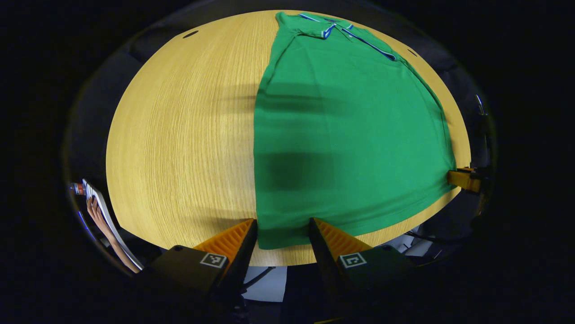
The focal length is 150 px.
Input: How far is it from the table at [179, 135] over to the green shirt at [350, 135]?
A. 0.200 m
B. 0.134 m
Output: A. 0.200 m
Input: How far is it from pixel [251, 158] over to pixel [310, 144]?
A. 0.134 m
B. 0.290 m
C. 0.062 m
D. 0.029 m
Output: C. 0.062 m
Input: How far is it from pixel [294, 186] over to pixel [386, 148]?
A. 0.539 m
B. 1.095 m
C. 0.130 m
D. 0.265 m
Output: C. 0.130 m
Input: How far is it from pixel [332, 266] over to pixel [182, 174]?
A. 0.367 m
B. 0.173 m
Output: B. 0.173 m
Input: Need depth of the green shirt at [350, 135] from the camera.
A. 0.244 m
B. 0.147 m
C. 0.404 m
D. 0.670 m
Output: B. 0.147 m
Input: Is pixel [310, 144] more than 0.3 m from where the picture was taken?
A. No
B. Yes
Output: A. No
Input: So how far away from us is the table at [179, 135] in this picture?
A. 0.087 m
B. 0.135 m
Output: B. 0.135 m
